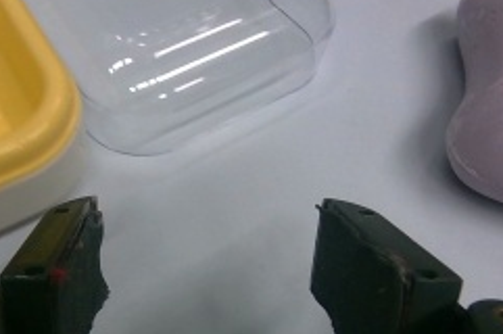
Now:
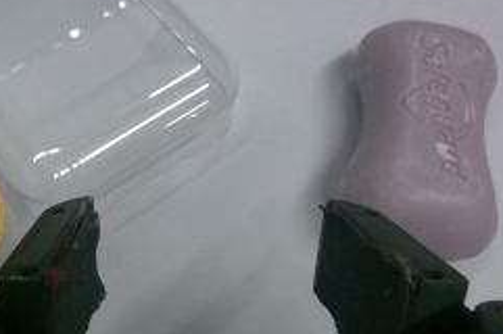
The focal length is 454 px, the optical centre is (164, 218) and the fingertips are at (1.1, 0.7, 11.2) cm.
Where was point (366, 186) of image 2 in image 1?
[489, 122]
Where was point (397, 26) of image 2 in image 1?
out of view
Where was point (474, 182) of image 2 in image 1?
out of view
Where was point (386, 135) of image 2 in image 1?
out of view
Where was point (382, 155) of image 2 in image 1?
out of view
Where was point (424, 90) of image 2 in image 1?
out of view
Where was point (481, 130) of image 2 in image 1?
out of view
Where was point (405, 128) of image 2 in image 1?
out of view
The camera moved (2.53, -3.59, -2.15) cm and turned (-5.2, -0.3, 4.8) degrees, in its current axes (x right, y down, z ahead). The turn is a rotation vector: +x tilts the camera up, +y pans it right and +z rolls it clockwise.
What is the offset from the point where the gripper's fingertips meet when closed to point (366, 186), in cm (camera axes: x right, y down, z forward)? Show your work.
Same point in image 1: (489, 122)
Lens distortion: small
With the camera's turn undone = (489, 122) rotated by (5.2, 0.3, -4.8) degrees = (490, 49)
Parallax in y = 49 - 186 = -137 px
Pixels from centre = 49 - 218 = -169 px
Depth = (focal length * move down - pixels from centre * move ahead) / parallax = (454 * (-3.59) - (-169) * (-2.15)) / (-137) = (-1629.86 - 363.35) / (-137) = -1993.21 / (-137) = 14.5 cm
Right of the camera = (x - centre x) * depth / focal length = (366 - 164) * 14.5 / 454 = 6.5 cm
Down from the camera = (y - centre y) * depth / focal length = (186 - 218) * 14.5 / 454 = -1.0 cm
From the fingertips = (right, down, depth) - fingertips = (6.5, -1.0, 14.5) - (1.1, 0.7, 11.2) = (5.4, -1.7, 3.3) cm
Would the fingertips close on that exact spot? no
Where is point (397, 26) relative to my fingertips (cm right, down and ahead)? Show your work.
Same point in image 1: out of view, so can't triangulate
Depth by eye ≈ 16.6 cm
Right of the camera = (x - centre x) * depth / focal length = (397 - 164) * 16.6 / 454 = 8.5 cm
Down from the camera = (y - centre y) * depth / focal length = (26 - 218) * 16.6 / 454 = -7.0 cm
From the fingertips = (right, down, depth) - fingertips = (8.5, -7.0, 16.6) - (1.1, 0.7, 11.2) = (7.4, -7.7, 5.4) cm
Would the fingertips close on that exact spot? no
